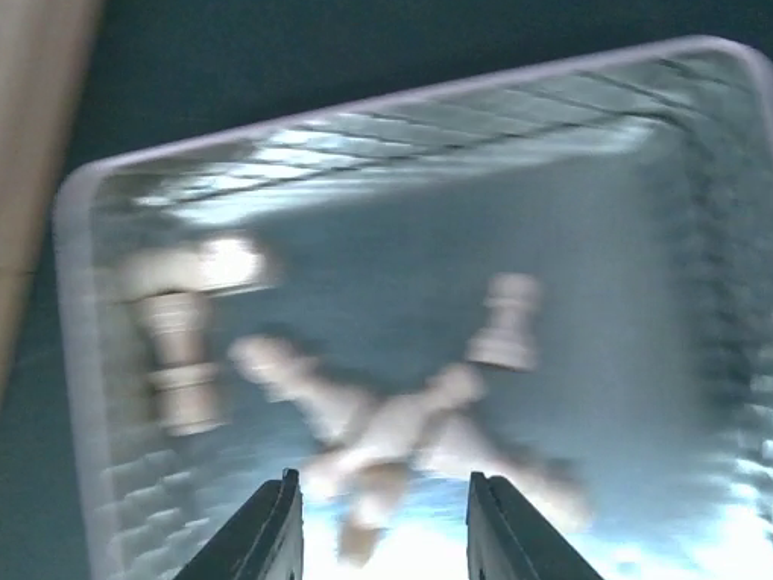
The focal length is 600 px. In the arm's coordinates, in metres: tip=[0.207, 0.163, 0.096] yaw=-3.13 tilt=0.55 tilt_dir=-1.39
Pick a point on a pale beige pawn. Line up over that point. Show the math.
Pale beige pawn: at (456, 450)
Going straight down, the gripper lands at: (413, 438)
Error right in the image ≈ 0.013 m
Error up in the image ≈ -0.003 m
Image right, in the arm's axes = (cos(yaw), sin(yaw)) = (cos(-3.13), sin(-3.13)) = (-1.000, -0.012)
Image up, in the arm's axes = (-sin(yaw), cos(yaw)) = (0.012, -1.000)
Move = error right × image right + error up × image up = 0.013 × (-1.000, -0.012) + (-0.003) × (0.012, -1.000) = (-0.013, 0.003) m
New position = tip + move = (0.207, 0.163) + (-0.013, 0.003) = (0.194, 0.166) m
Length of the move = √((-0.013)² + 0.003²) = 0.013 m
Lined up before moving (within 0.02 m)? 0.013 < 0.02, so yes
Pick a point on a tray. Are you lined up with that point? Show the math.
Tray: at (632, 179)
Going straight down, the gripper lands at: (413, 438)
Error right in the image ≈ 0.067 m
Error up in the image ≈ 0.077 m
Image right, in the arm's axes = (cos(yaw), sin(yaw)) = (cos(-3.13), sin(-3.13)) = (-1.000, -0.012)
Image up, in the arm's axes = (-sin(yaw), cos(yaw)) = (0.012, -1.000)
Move = error right × image right + error up × image up = 0.067 × (-1.000, -0.012) + 0.077 × (0.012, -1.000) = (-0.066, -0.078) m
New position = tip + move = (0.207, 0.163) + (-0.066, -0.078) = (0.141, 0.085) m
Length of the move = √((-0.066)² + (-0.078)²) = 0.102 m
Lined up (within 0.02 m)? 0.102 ≥ 0.02, so no
